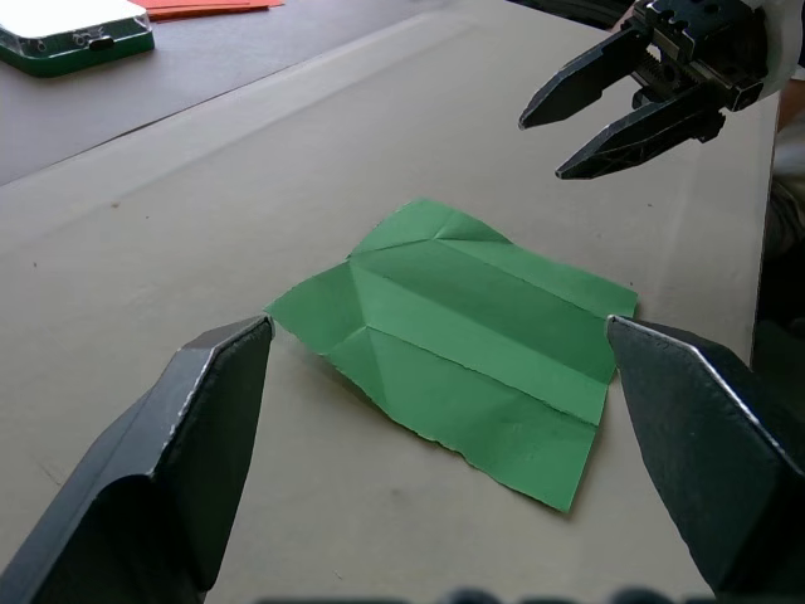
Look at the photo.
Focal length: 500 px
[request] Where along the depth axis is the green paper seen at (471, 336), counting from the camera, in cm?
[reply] 23.0
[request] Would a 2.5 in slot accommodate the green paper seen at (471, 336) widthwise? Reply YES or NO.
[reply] NO
